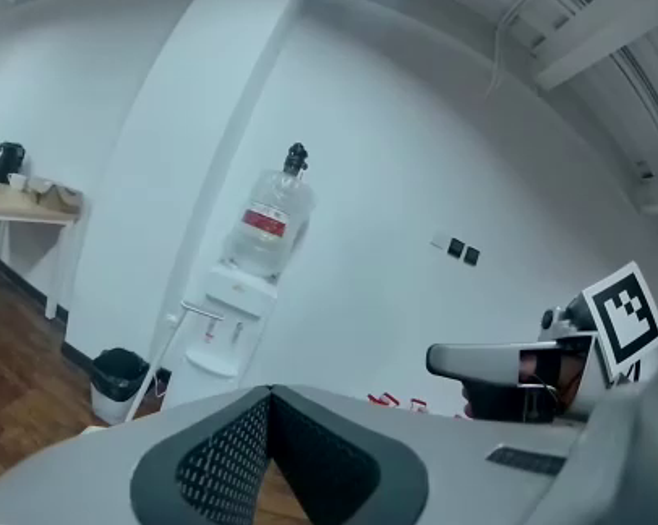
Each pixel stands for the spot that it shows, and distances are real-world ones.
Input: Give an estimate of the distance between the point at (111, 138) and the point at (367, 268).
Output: Roughly 168.4cm.
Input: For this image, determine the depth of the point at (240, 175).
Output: Close to 114.9cm.
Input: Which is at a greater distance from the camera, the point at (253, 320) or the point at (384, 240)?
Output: The point at (384, 240) sits farther back.
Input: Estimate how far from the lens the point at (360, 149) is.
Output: 124.2cm from the camera.
